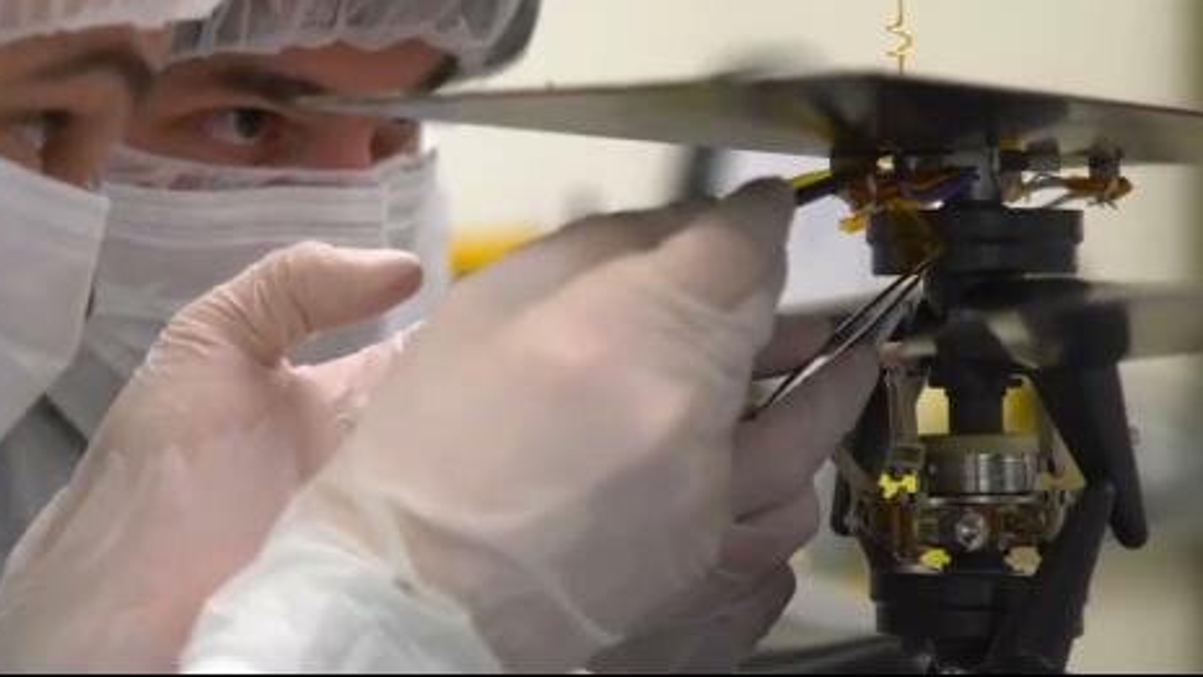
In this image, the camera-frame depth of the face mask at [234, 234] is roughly 87.0 cm.
